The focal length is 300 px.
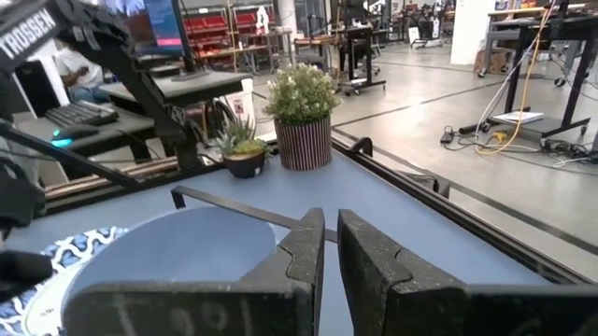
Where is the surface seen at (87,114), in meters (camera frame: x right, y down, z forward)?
(-0.783, -0.202, 1.087)

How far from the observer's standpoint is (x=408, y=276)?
60 millimetres

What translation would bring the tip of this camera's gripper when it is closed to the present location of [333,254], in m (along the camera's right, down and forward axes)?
(0.034, 0.108, 0.343)

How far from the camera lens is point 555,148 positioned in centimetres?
252.7

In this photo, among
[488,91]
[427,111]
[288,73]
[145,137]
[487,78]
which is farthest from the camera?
[487,78]

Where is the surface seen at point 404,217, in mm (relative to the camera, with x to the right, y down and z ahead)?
(172, 82, 515)

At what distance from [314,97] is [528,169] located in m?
2.392

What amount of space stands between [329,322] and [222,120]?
157.0 centimetres

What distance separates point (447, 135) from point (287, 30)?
324.2 centimetres

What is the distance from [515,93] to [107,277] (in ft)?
12.047

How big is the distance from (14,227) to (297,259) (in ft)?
0.907

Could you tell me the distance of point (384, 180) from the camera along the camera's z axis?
2.106 ft

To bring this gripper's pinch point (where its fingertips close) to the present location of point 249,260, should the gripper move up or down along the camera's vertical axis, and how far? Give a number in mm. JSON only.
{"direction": "down", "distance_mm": 63}

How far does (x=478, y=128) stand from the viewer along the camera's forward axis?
3.024 meters

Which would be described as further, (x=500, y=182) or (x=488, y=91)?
(x=488, y=91)

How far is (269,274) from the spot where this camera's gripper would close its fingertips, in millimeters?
51

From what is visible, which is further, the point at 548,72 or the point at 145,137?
the point at 548,72

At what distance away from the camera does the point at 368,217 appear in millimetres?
529

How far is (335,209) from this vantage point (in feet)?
1.842

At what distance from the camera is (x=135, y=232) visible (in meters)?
0.268

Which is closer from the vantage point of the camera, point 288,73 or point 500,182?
point 288,73

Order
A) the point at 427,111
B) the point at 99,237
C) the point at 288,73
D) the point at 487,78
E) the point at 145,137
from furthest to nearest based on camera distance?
1. the point at 487,78
2. the point at 427,111
3. the point at 145,137
4. the point at 288,73
5. the point at 99,237

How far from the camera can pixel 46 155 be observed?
0.618 metres

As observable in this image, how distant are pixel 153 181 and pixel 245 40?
16.112 ft

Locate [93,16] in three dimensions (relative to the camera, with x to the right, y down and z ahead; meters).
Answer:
(-0.291, -0.214, 0.417)

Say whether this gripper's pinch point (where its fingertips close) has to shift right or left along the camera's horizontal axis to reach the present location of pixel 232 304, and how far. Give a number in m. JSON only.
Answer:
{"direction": "left", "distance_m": 0.019}

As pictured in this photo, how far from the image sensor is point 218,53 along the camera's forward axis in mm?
5134
